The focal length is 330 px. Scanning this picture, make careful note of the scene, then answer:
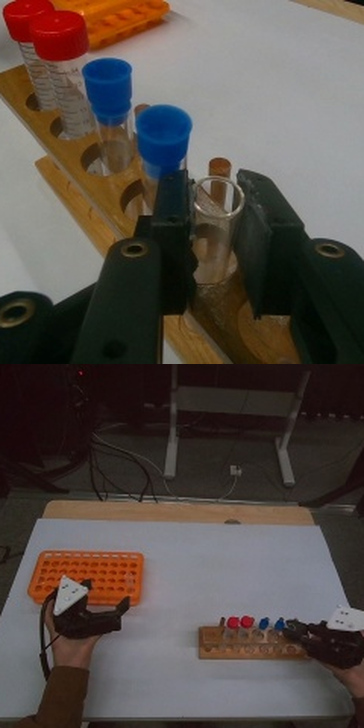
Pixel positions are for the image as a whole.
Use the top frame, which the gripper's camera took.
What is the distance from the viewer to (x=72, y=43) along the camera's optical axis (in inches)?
4.71

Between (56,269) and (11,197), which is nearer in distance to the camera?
(56,269)

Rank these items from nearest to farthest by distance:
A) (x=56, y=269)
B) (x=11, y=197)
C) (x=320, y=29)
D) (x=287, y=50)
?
(x=56, y=269) → (x=11, y=197) → (x=287, y=50) → (x=320, y=29)

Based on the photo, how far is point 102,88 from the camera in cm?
10.5

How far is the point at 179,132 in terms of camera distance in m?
0.083

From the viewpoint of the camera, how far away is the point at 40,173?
25.5cm

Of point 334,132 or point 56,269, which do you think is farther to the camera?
point 334,132

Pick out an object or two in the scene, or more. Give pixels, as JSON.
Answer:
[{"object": "clear uncapped tube", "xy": [217, 205]}, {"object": "wooden rack", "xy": [79, 197]}]

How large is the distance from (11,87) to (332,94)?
0.263m

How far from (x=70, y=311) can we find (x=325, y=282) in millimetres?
50

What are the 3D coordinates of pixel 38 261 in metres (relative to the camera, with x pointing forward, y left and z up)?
(0.206, 0.091, -0.050)

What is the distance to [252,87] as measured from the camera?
0.314 m

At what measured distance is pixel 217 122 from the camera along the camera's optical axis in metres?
0.284

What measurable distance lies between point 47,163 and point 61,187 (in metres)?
0.028

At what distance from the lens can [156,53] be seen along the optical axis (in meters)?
0.365

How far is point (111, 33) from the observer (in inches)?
14.55

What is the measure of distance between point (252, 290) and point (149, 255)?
3.1cm

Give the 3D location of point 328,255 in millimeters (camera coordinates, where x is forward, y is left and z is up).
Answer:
(70, -31, -16)
